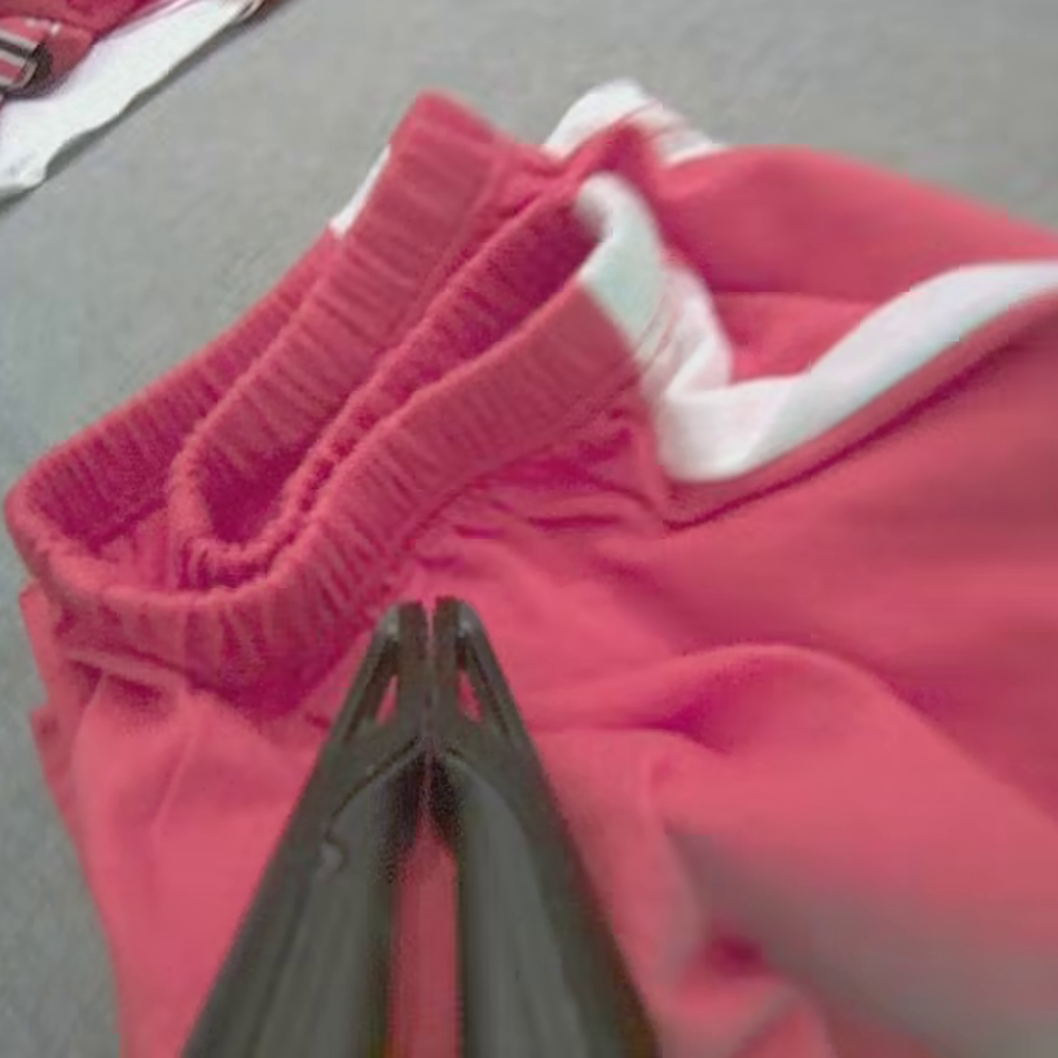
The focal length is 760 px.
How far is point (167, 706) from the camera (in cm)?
11.9
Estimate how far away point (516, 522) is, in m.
0.123
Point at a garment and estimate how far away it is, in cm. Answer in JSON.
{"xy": [899, 496], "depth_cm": 10.1}
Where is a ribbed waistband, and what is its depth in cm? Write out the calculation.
Location: (425, 352)
Endpoints: (87, 657), (573, 196)
Apparent span = √((573 − 87)² + (657 − 196)²) = 670 px
Actual span ≈ 10.7 cm
Distance = focal length × actual span ÷ apparent span = 760 × 10.7 ÷ 670 = 12.1 cm
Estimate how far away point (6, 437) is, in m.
0.202
